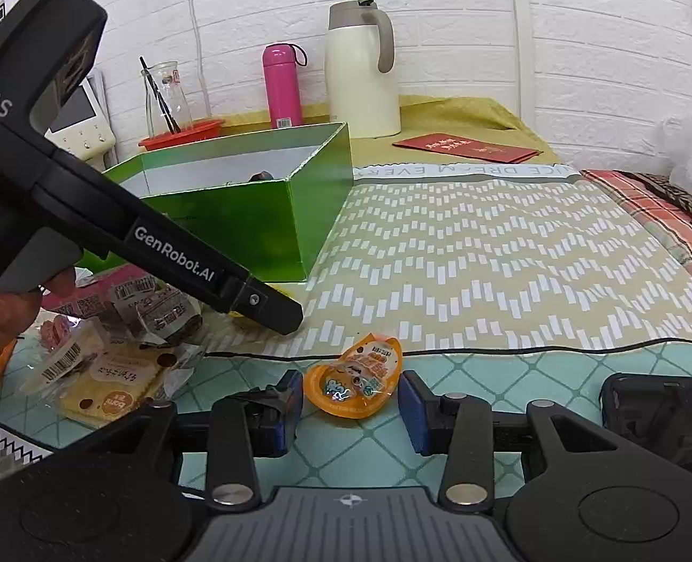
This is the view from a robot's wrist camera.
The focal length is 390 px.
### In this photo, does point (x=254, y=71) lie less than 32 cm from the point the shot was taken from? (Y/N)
N.

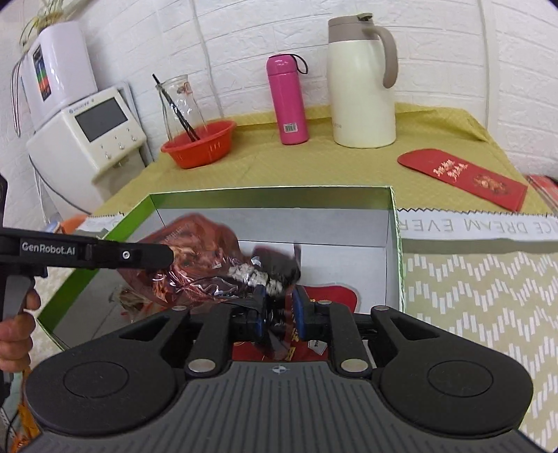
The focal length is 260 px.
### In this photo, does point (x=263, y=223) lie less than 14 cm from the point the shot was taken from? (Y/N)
N.

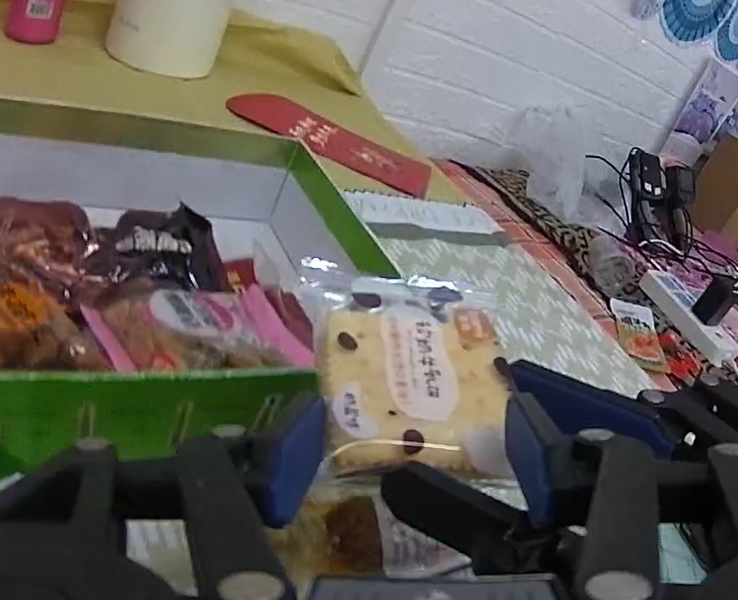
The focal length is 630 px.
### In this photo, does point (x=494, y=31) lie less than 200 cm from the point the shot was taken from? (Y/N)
Y.

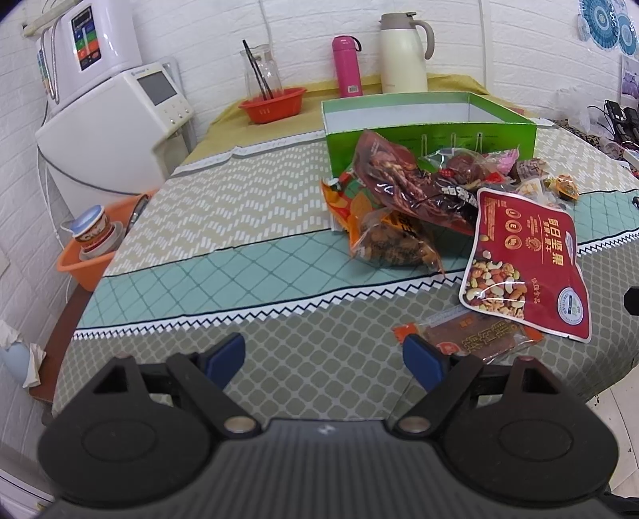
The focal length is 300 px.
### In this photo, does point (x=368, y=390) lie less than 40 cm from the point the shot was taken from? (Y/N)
Y.

